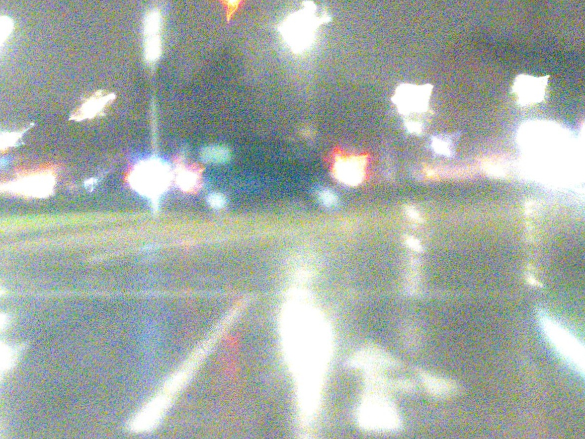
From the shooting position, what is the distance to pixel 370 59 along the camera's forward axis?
26211 millimetres

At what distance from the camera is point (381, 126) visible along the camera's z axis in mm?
26346

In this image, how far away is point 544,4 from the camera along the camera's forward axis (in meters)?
26.0

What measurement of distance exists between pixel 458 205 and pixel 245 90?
3694 mm

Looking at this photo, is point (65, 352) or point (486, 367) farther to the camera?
point (65, 352)

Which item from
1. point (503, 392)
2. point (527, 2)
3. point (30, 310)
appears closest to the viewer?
point (503, 392)

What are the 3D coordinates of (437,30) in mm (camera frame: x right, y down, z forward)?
(2206, -2851, 26127)

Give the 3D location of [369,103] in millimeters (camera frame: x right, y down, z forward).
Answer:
(1186, -1758, 26338)

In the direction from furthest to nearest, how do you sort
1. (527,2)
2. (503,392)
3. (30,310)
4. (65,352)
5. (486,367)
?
(527,2) > (30,310) > (65,352) > (486,367) > (503,392)

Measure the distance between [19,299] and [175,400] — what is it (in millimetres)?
8575

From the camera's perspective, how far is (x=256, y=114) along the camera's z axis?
26.3 metres

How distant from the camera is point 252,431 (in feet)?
33.5

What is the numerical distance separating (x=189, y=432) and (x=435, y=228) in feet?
54.1

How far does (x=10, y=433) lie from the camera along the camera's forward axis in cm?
998

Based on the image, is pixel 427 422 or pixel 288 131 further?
pixel 288 131

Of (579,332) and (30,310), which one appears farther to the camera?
(30,310)

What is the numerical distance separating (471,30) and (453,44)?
13.6 inches

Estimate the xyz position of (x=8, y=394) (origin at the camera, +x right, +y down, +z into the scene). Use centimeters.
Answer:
(-192, 118, 1178)

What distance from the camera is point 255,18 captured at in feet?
86.3

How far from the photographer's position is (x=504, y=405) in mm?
11291

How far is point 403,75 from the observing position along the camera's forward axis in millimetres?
26220

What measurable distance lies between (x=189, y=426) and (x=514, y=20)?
16.8m

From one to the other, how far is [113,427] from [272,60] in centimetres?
1652
